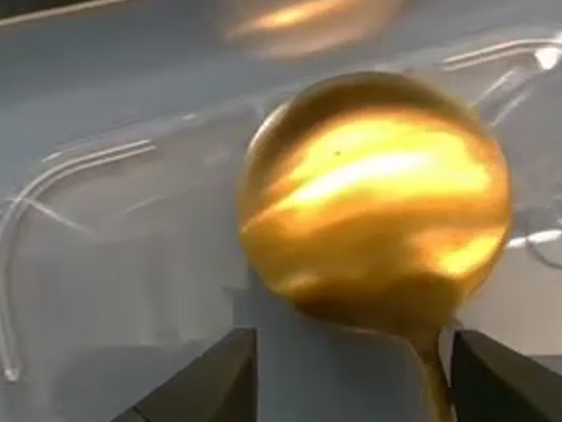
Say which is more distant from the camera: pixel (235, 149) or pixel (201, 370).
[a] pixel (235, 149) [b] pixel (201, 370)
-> a
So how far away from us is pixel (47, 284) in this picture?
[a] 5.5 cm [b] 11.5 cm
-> b
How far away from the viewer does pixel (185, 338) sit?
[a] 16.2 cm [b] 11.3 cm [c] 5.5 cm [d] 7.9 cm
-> b
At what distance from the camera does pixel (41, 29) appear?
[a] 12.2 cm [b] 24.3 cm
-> a
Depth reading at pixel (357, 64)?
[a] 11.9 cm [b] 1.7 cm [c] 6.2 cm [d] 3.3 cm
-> a
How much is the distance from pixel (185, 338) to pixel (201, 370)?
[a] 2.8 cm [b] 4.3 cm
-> a
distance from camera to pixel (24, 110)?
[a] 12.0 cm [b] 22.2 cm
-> a
